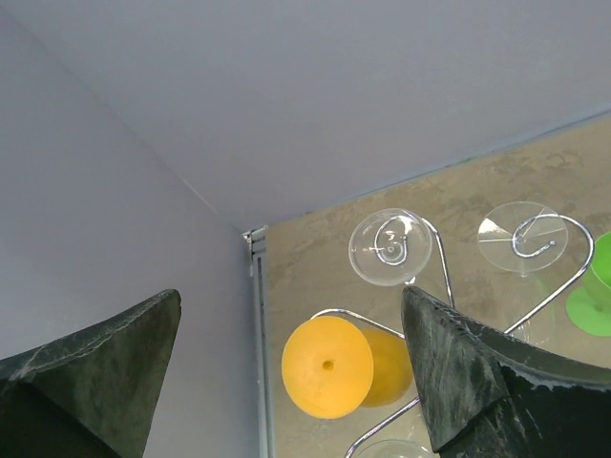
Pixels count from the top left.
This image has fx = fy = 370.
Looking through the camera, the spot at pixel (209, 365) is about 593 millimeters away.
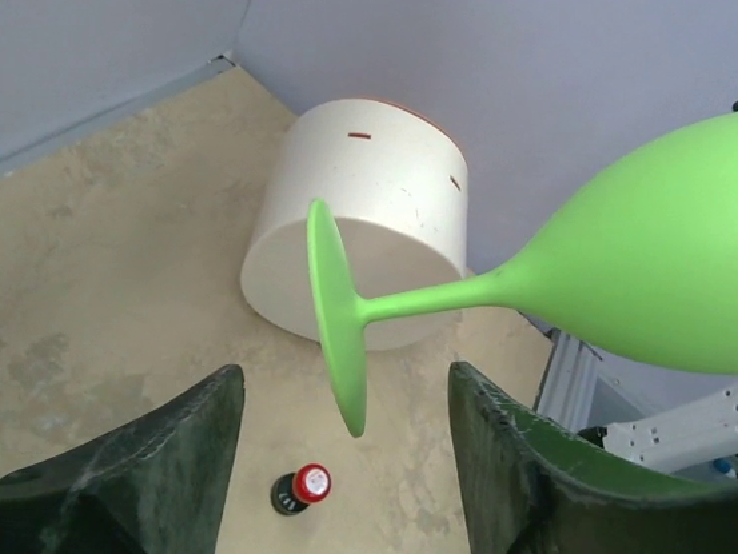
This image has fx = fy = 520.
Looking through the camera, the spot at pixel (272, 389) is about 597 millimeters away.
